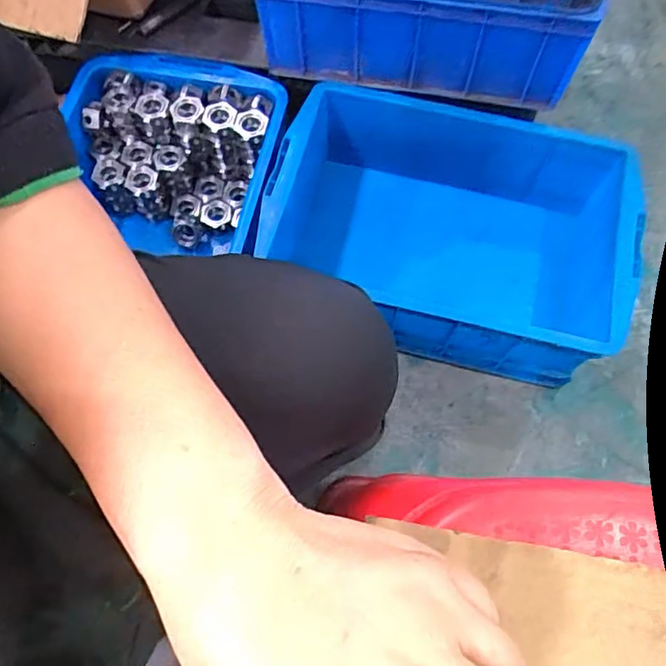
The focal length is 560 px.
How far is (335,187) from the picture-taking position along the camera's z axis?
876 millimetres

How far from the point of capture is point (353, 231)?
876 mm

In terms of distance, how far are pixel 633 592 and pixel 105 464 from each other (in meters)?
0.206

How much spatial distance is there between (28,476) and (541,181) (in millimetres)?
794

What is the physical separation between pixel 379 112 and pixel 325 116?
8.2 centimetres

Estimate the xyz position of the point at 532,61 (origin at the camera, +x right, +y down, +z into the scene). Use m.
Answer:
(0.246, -0.334, 0.695)

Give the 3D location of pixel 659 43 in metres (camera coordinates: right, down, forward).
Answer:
(0.599, -0.531, 1.035)

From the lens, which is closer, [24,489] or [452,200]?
[24,489]

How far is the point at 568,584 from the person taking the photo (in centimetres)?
22.5

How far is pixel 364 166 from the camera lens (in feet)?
2.923

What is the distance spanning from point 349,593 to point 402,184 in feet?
2.621

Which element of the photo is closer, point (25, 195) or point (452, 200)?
point (25, 195)

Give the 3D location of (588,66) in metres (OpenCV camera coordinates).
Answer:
(0.445, -0.464, 0.983)

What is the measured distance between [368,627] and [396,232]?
0.757 meters

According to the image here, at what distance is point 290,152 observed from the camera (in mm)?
738

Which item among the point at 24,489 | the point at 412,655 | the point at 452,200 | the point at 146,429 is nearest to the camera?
the point at 412,655

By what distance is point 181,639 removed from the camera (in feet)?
0.542

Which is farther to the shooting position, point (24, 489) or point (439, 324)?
point (439, 324)

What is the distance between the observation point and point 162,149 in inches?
32.81

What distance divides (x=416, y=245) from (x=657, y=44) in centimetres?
63.4

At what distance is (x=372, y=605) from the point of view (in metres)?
0.161

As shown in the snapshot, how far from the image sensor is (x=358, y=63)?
0.779 meters

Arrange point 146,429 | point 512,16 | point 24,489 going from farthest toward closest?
point 512,16 → point 24,489 → point 146,429
